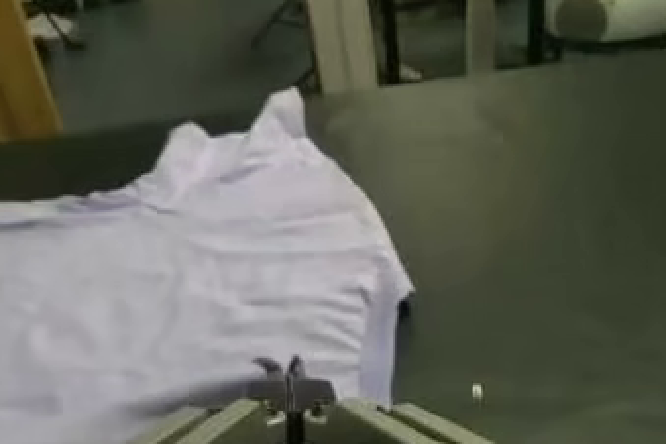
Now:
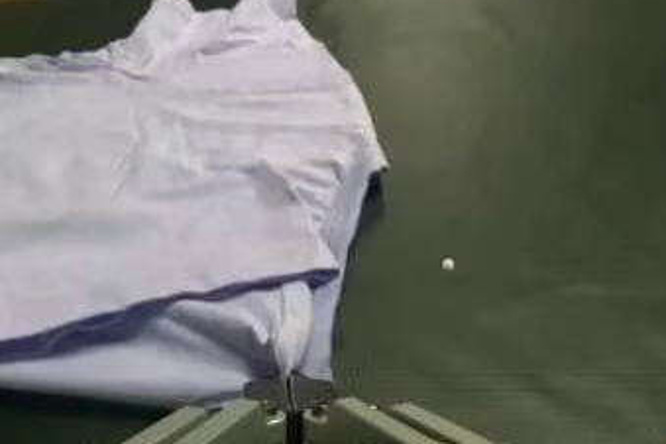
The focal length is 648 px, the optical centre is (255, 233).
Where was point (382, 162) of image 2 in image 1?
[407, 286]
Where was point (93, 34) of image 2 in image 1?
[117, 167]
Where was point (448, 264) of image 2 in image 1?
[478, 391]
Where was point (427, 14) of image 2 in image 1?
[428, 122]
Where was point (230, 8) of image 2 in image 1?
[244, 132]
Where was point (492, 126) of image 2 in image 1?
[503, 236]
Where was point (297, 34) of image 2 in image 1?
[309, 152]
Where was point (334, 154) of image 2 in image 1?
[361, 279]
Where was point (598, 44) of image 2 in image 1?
[594, 140]
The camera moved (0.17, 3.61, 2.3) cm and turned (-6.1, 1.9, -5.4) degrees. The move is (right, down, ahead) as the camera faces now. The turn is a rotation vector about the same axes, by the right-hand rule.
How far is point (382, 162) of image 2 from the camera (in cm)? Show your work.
Match in image 1: (407, 286)
Lens distortion: small
Without the rotation = (407, 286) rotated by (6.1, -1.9, 5.4) degrees = (382, 230)
Disparity in y = 230 - 162 = 68 px
Pixels from centre = 230 - 233 = -3 px
Depth = (focal length * move down - pixels from centre * move ahead) / disparity = (648 * 3.61 - (-3) * 2.3) / 68 = (2339.28 - (-6.9)) / 68 = 2346.18 / 68 = 34.5 cm
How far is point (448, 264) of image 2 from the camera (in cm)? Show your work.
Match in image 1: (478, 391)
Lens distortion: small
Without the rotation = (478, 391) rotated by (6.1, -1.9, 5.4) degrees = (438, 337)
Disparity in y = 337 - 264 = 73 px
Pixels from centre = 337 - 233 = 104 px
Depth = (focal length * move down - pixels from centre * move ahead) / disparity = (648 * 3.61 - 104 * 2.3) / 73 = (2339.28 - 239.2) / 73 = 2100.08 / 73 = 28.8 cm
